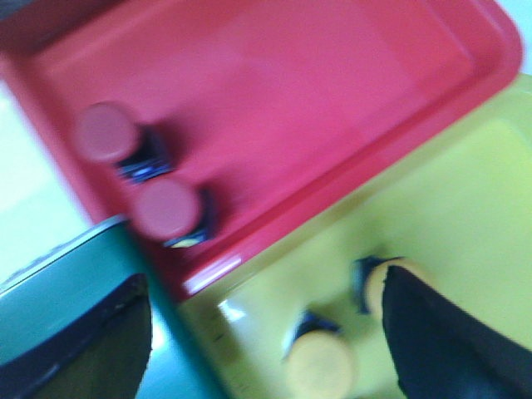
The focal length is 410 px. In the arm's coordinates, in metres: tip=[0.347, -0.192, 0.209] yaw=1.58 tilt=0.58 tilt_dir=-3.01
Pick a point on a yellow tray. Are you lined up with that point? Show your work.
Yellow tray: pixel (450, 208)
Spot straight below the gripper: (294, 288)
Offset right in the image ≈ 0.118 m
Offset up in the image ≈ 0.057 m
Image right, in the arm's axes = (cos(yaw), sin(yaw)) = (cos(1.58), sin(1.58)) = (-0.009, 1.000)
Image up, in the arm's axes = (-sin(yaw), cos(yaw)) = (-1.000, -0.009)
Move = offset right × image right + offset up × image up = 0.118 × (-0.009, 1.000) + 0.057 × (-1.000, -0.009) = (-0.058, 0.117) m
Target = tip + move = (0.347, -0.192) + (-0.058, 0.117) = (0.289, -0.075) m
Length of the move = √((-0.058)² + 0.117²) = 0.131 m
Lined up (within 0.02 m)? 0.131 ≥ 0.02, so no
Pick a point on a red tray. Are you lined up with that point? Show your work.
Red tray: pixel (281, 103)
Spot straight below the gripper: (294, 288)
Offset right in the image ≈ -0.005 m
Offset up in the image ≈ 0.144 m
Image right, in the arm's axes = (cos(yaw), sin(yaw)) = (cos(1.58), sin(1.58)) = (-0.009, 1.000)
Image up, in the arm's axes = (-sin(yaw), cos(yaw)) = (-1.000, -0.009)
Move = offset right × image right + offset up × image up = -0.005 × (-0.009, 1.000) + 0.144 × (-1.000, -0.009) = (-0.144, -0.006) m
Target = tip + move = (0.347, -0.192) + (-0.144, -0.006) = (0.203, -0.198) m
Length of the move = √((-0.144)² + (-0.006)²) = 0.144 m
Lined up (within 0.02 m)? 0.144 ≥ 0.02, so no
